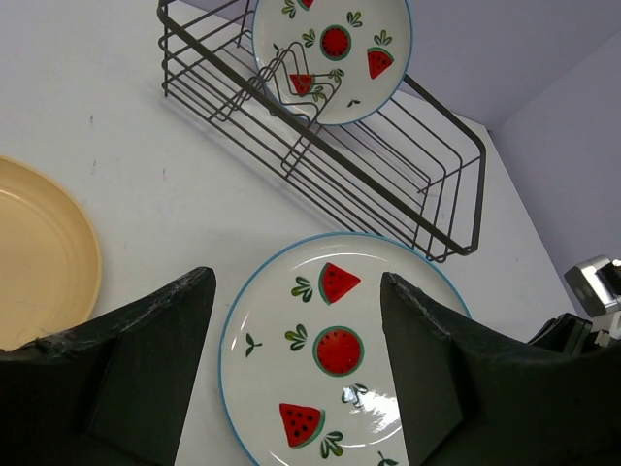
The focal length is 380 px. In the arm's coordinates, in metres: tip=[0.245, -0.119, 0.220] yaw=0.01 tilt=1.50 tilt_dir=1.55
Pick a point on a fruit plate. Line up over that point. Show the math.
Fruit plate: pixel (354, 41)
Where the gripper would land: (167, 387)
Gap right in the picture ≈ 0.108 m
Gap up in the picture ≈ 0.404 m
Picture right, in the arm's axes = (cos(yaw), sin(yaw)) = (cos(0.01), sin(0.01)) = (1.000, 0.010)
Picture up, in the arm's axes = (-sin(yaw), cos(yaw)) = (-0.010, 1.000)
Move = gap right × picture right + gap up × picture up = 0.108 × (1.000, 0.010) + 0.404 × (-0.010, 1.000) = (0.104, 0.405) m
Goal = tip + move = (0.245, -0.119) + (0.104, 0.405) = (0.349, 0.286) m
Distance to move = √(0.104² + 0.405²) = 0.418 m
Lined up before moving (within 0.02 m)? 0.418 ≥ 0.02, so no
